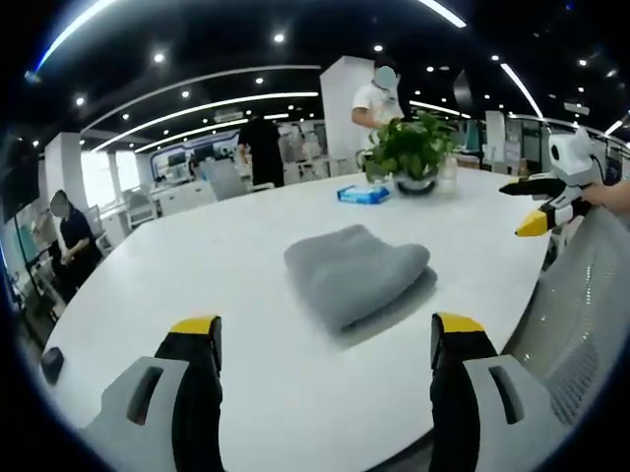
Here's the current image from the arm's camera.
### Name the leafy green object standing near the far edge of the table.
A potted plant

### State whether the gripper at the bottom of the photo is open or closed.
The gripper is open, with its two jaws wide apart.

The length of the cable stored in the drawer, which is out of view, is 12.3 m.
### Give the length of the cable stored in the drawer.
12.3 m

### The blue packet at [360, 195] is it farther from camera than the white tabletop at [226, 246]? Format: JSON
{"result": true}

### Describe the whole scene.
A wide-angle view shows a large white table in an office, with a folded grey cloth in the middle and a plant and a blue packet farther back. Black and yellow gripper jaws show at the bottom, and another similar gripper is on the right. People, desks and chairs are in the background under strips of ceiling lights.

